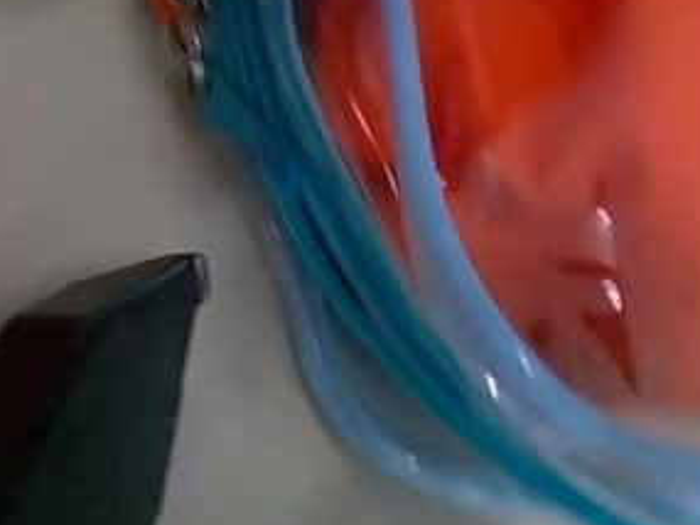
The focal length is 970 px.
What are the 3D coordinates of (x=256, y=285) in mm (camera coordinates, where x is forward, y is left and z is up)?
(123, 11, -3)

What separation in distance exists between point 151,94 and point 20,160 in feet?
0.059

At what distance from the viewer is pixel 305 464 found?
122 mm

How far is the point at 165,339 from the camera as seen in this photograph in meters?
0.091

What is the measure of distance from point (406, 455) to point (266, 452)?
18 mm

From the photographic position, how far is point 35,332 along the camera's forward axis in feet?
0.250

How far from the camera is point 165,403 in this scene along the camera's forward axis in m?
0.092

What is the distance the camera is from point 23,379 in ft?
0.233

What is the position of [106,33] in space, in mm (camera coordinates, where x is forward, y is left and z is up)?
(126, 31, 29)

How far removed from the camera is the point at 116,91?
0.407 feet

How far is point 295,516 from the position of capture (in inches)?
4.70

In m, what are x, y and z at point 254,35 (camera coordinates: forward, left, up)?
(0.123, 0.012, 0.029)

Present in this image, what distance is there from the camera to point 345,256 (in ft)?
0.401

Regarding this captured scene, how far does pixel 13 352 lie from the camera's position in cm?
7.4

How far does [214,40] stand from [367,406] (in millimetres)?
51
